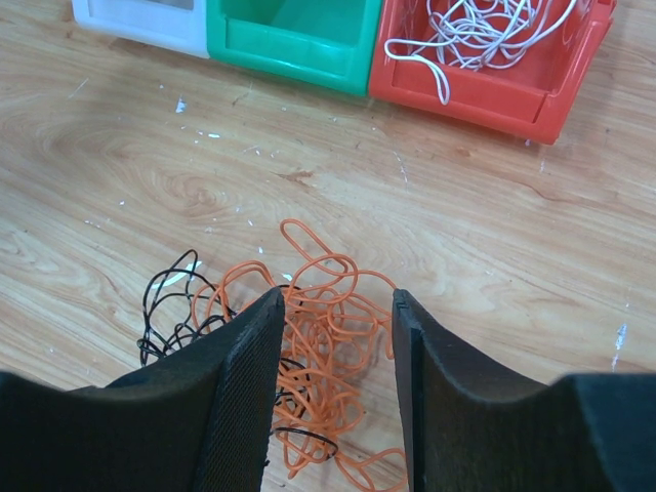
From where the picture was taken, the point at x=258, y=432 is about 10.4 centimetres away.
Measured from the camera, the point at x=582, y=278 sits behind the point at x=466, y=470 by 18.8 centimetres.
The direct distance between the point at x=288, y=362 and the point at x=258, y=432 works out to 14.7 centimetres.
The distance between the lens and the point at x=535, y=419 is 3.7 centimetres.
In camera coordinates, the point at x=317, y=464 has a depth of 23.0 centimetres.
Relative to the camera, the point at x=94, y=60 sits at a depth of 37.4 centimetres.
